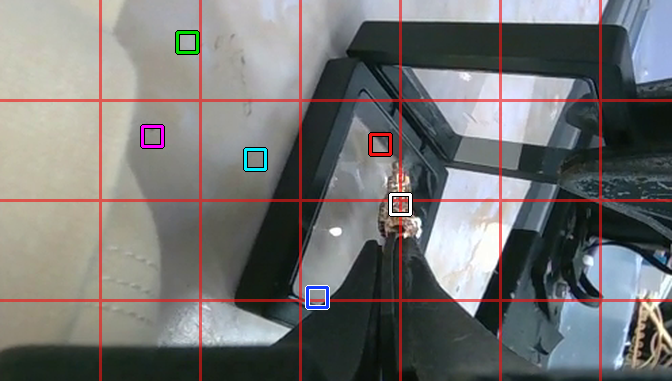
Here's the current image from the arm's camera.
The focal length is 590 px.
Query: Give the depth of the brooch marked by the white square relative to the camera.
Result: 15.1 centimeters
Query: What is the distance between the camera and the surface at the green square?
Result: 11.8 centimeters
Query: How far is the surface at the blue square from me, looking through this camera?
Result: 15.7 centimeters
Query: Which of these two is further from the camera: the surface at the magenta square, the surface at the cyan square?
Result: The surface at the cyan square
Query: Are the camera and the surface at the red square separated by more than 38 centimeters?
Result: No
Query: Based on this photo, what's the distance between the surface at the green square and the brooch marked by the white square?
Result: 6.5 centimeters
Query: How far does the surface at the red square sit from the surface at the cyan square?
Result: 4.7 centimeters
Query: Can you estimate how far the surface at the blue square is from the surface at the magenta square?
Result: 6.5 centimeters
